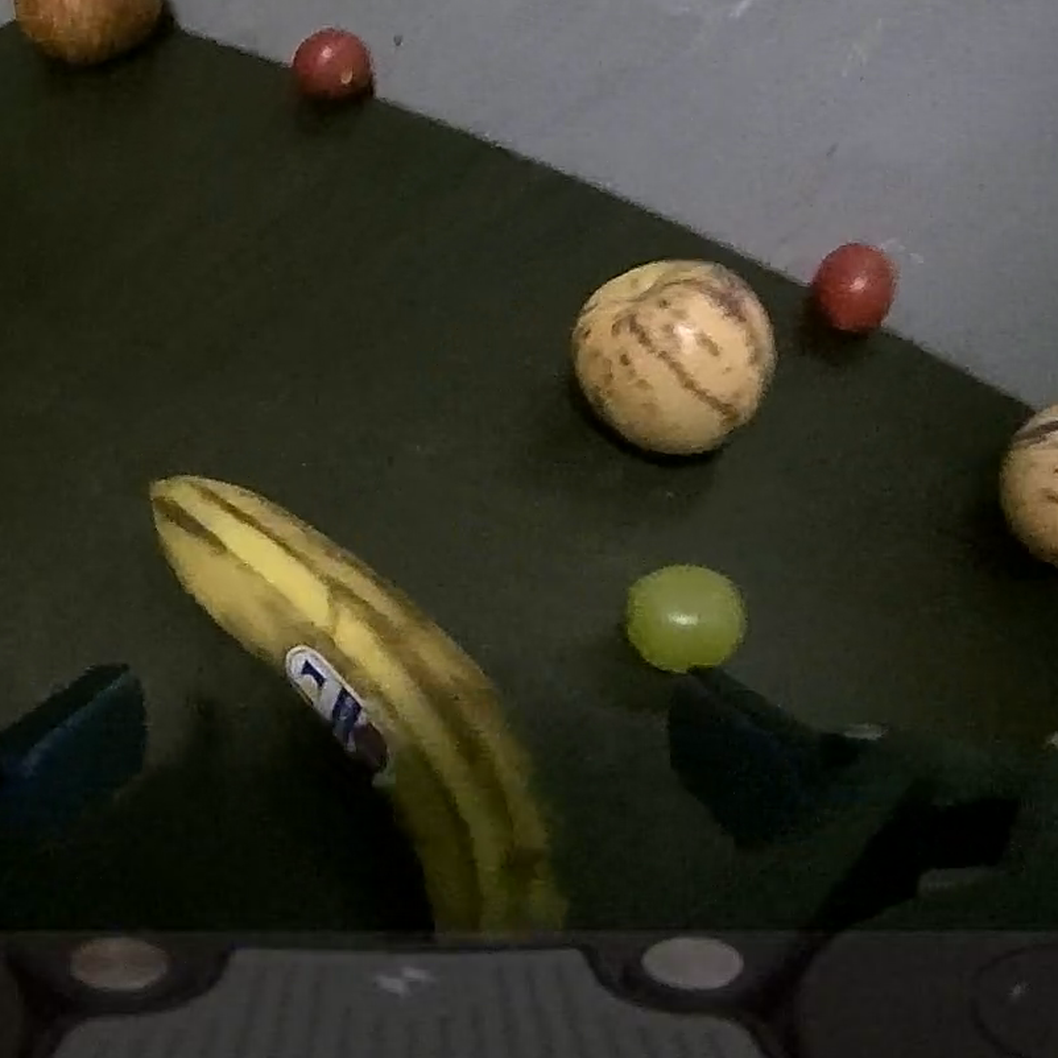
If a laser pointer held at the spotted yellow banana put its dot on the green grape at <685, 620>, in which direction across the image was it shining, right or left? right
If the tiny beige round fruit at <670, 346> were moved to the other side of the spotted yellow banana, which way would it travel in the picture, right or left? left
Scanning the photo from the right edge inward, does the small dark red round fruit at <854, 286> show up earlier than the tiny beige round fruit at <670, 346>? yes
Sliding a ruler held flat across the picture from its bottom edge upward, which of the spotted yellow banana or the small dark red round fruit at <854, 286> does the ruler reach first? the spotted yellow banana
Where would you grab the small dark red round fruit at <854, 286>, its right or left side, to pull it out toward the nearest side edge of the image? right
